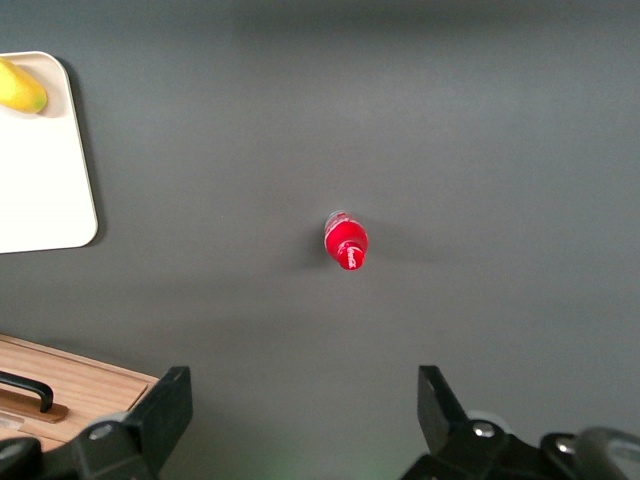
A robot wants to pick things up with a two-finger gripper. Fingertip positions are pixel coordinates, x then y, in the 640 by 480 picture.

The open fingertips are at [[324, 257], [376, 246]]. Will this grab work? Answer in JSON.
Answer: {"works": true}

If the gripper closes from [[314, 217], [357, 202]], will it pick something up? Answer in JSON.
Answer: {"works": false, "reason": "misses"}

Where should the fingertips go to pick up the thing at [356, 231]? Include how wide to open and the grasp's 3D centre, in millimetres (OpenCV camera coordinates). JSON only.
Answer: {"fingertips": [[318, 254], [378, 238]], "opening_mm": 66, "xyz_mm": [26, 6, 411]}

